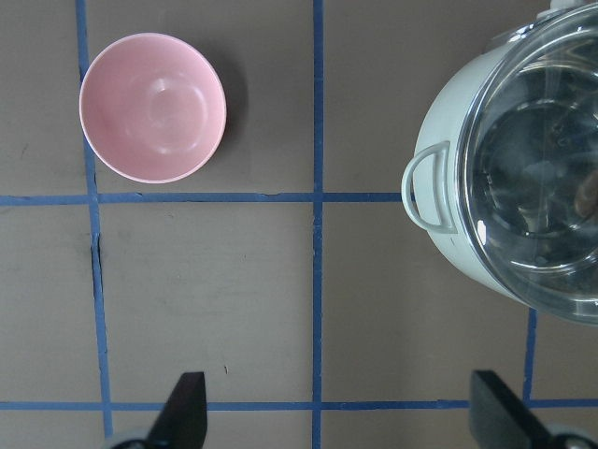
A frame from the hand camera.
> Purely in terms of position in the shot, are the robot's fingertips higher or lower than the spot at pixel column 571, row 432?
higher
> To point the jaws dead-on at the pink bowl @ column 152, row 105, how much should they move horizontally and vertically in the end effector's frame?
left by 16 centimeters / up by 15 centimeters
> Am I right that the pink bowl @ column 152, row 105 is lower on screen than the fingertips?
no
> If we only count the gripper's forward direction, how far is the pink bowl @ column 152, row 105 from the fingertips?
30 centimeters
